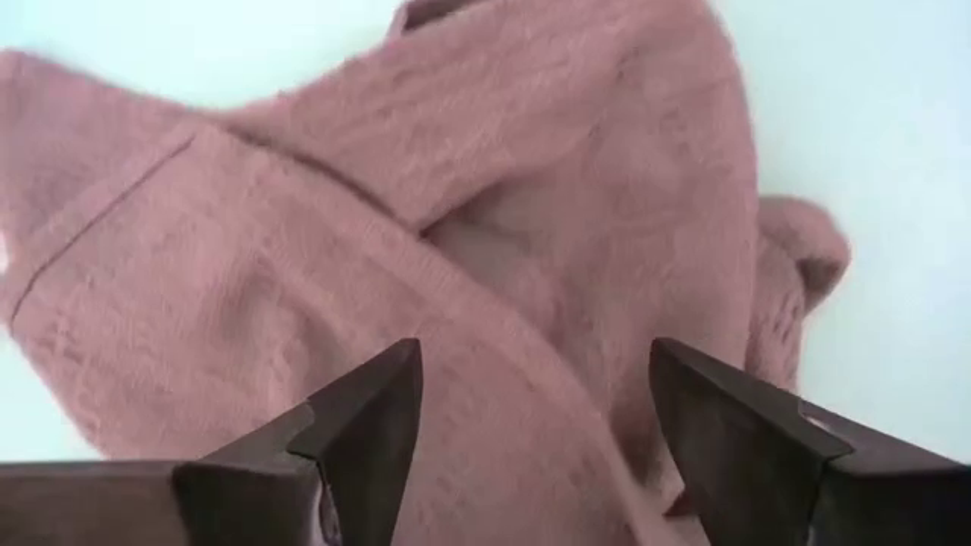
> Am I to the right of the cloth near (457, 199), meaning I should slide left?
yes
> Vertically, in the tool's frame, how far is it from the tool tip's line to the cloth near (457, 199)?
up: 2.6 cm
> How far forward along the gripper's axis does the cloth near (457, 199) sit relative to the gripper's fingertips?
approx. 5.3 cm
